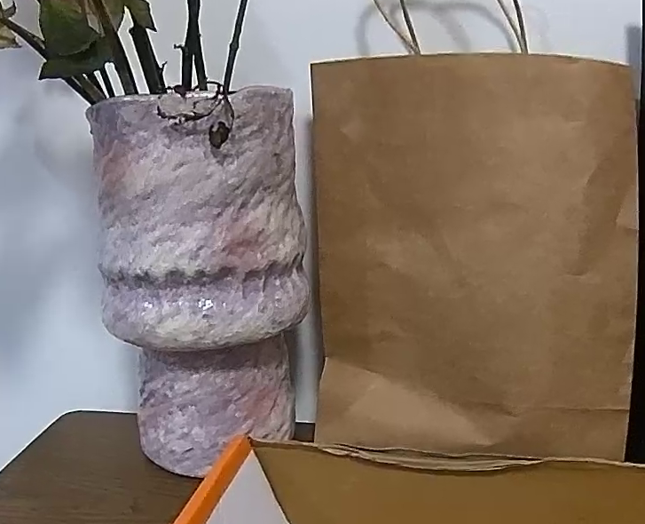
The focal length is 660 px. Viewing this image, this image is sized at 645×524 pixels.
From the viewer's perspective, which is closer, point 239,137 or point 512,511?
point 512,511

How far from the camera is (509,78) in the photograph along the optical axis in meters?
0.38

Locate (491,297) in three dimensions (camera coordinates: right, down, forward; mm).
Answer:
(102, 20, 395)

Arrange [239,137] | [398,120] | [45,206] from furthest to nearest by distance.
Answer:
1. [45,206]
2. [398,120]
3. [239,137]

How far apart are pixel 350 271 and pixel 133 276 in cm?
14.0

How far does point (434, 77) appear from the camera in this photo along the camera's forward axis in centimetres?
39.6

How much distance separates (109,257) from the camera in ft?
1.25

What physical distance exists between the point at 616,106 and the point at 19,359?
52.0 centimetres

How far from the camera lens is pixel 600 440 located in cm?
38.6

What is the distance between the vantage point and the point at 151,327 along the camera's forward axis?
372 mm

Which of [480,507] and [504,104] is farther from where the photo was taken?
[504,104]

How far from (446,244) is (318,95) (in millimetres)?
128

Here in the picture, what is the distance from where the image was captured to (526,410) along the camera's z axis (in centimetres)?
39.3

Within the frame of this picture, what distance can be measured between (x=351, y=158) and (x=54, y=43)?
0.650ft

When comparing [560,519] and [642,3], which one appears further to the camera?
[642,3]

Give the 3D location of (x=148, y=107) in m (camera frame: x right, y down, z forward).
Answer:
(-0.093, -0.087, 0.346)

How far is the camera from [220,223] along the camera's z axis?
364 mm

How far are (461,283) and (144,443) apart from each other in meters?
0.24

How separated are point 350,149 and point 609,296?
186 mm

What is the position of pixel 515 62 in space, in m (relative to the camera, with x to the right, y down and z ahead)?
(0.116, -0.125, 0.380)

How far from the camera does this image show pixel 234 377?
0.40m

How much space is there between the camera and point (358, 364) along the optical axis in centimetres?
44.0

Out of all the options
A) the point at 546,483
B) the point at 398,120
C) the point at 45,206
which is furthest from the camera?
the point at 45,206
